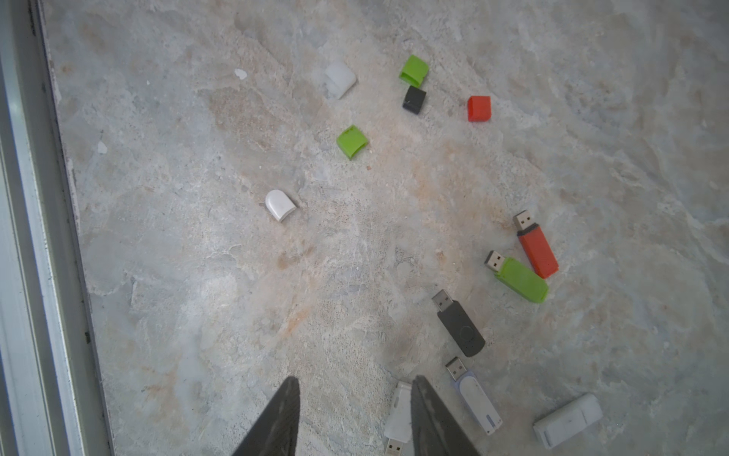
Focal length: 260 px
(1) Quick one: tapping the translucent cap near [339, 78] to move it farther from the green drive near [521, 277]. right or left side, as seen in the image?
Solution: right
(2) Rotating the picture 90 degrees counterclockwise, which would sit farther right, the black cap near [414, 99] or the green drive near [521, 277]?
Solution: the green drive
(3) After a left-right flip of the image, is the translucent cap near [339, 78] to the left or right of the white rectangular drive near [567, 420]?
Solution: right
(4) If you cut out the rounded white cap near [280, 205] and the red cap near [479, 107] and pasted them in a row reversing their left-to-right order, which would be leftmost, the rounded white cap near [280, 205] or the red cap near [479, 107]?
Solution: the red cap
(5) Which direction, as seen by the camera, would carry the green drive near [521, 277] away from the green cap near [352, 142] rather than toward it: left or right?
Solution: right
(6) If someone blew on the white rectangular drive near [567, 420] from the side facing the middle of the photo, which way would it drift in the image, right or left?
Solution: right
